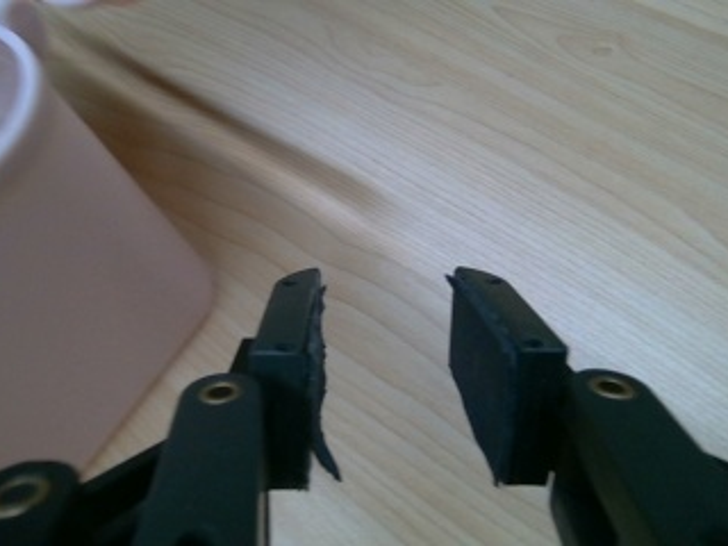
Between the surface at (679,212) and the surface at (290,362), the one closer to the camera is the surface at (290,362).
Between the surface at (622,319) and the surface at (276,112), the object deeper in the scene is the surface at (276,112).
The distance between the lens and the surface at (408,146) is 243 mm.
